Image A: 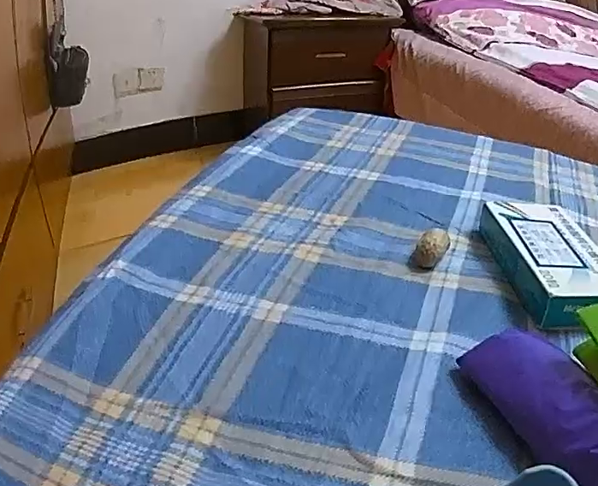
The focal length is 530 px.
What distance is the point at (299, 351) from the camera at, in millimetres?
202mm.

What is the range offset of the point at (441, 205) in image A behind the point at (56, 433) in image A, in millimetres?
141mm.

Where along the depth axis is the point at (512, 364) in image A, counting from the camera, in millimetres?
169mm.

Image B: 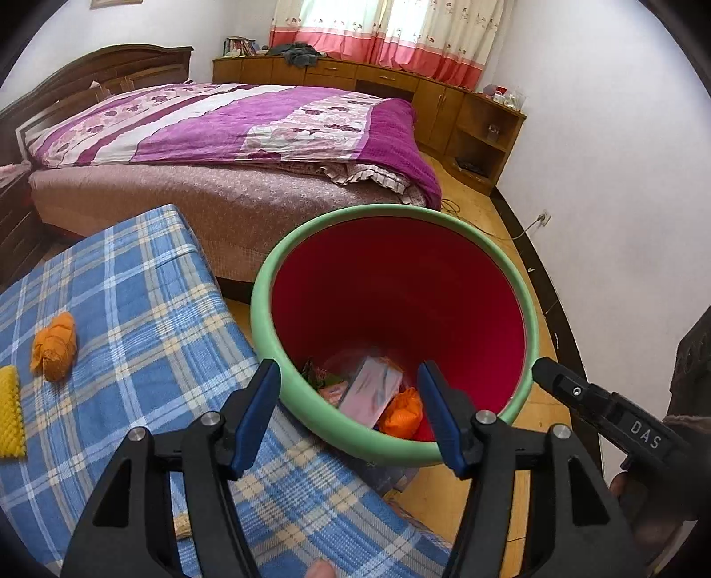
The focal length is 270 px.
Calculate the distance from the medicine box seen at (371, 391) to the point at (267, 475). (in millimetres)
230mm.

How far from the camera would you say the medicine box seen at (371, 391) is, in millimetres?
343mm.

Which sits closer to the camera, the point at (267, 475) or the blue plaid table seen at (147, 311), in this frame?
The point at (267, 475).

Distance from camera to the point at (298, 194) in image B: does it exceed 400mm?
Yes.

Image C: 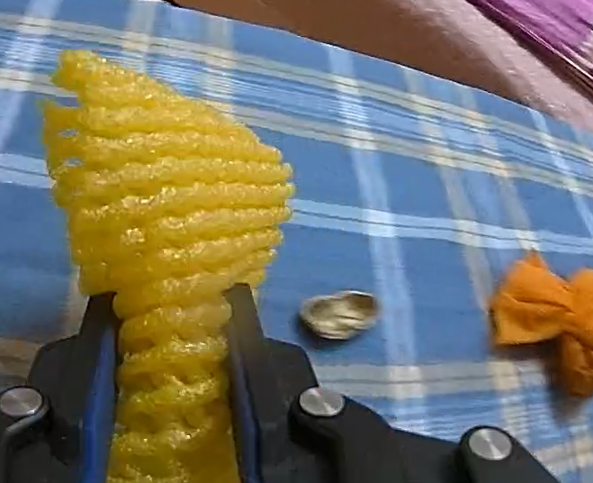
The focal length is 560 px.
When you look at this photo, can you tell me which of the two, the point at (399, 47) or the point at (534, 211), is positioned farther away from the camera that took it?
The point at (399, 47).

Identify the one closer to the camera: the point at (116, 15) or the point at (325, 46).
The point at (116, 15).

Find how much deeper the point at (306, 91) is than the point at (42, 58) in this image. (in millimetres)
53mm.

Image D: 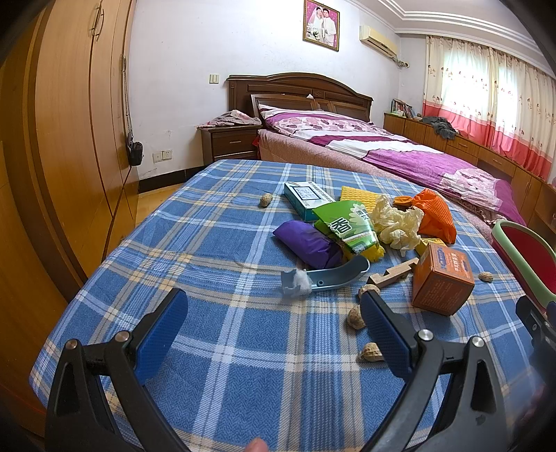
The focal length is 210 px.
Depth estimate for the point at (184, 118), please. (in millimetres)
1577mm.

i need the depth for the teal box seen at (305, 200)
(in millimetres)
274mm.

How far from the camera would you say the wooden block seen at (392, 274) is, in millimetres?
175mm.

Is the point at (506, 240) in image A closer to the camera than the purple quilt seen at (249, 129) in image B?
Yes.

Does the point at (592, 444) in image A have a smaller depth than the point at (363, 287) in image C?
Yes.

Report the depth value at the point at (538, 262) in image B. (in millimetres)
1264mm.

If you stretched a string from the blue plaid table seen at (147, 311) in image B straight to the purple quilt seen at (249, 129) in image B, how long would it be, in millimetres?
590mm.

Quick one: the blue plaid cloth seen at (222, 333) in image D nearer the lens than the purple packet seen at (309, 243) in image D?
Yes.

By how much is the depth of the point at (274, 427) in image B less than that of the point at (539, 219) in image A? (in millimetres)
113mm.

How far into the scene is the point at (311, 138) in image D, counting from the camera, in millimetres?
1335mm.

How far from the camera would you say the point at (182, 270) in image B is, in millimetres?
216mm.

